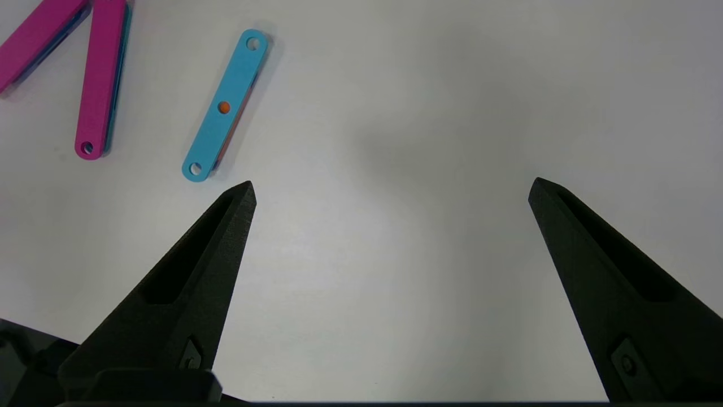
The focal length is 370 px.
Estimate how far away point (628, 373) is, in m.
0.077
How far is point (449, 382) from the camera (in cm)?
30.0
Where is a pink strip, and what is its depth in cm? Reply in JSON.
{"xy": [109, 21], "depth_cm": 26.1}
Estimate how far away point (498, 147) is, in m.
0.280
